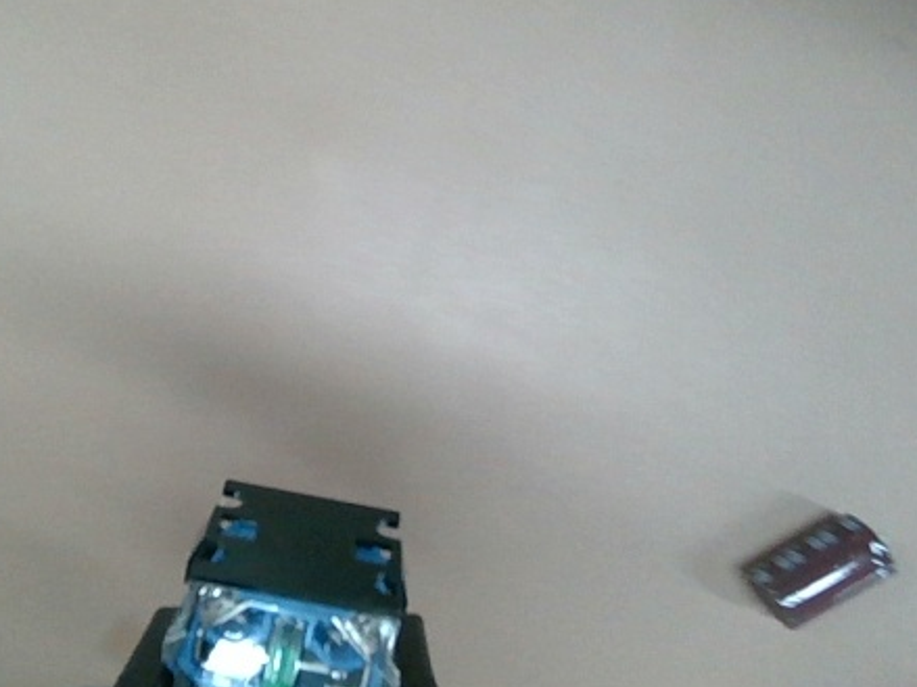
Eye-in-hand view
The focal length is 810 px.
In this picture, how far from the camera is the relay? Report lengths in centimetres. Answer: 13.5 cm
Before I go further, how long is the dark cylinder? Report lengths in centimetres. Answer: 5.4 cm
